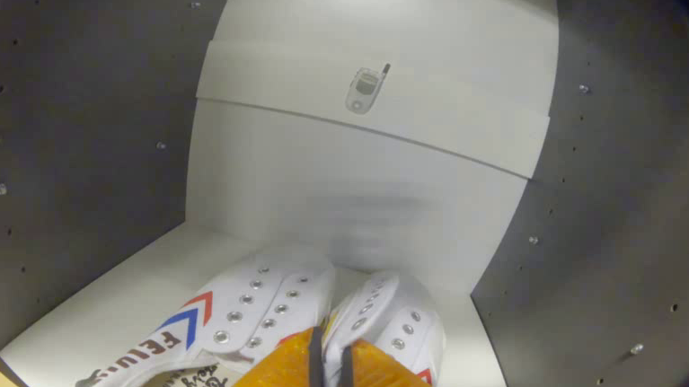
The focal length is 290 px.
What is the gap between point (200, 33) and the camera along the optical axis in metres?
0.215

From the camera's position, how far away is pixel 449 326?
0.222 meters

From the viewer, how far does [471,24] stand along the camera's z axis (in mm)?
209

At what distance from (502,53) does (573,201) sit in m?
0.161

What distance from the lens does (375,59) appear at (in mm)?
230

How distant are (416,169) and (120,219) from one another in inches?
10.19

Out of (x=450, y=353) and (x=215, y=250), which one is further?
(x=215, y=250)

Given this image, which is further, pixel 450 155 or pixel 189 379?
pixel 450 155

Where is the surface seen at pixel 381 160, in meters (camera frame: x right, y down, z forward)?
(0.032, -0.033, 0.252)

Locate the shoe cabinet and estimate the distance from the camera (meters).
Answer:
[373, 186], 0.259 meters

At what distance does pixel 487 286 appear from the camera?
0.248m

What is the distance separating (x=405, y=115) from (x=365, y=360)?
21.0 centimetres

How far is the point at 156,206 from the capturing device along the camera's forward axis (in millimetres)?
242

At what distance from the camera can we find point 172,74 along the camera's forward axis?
0.206 meters

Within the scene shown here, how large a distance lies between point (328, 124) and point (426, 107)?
86 mm

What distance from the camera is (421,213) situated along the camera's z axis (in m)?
0.259

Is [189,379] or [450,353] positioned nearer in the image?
[189,379]

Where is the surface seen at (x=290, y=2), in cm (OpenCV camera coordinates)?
(-4.9, -21.2, 22.1)
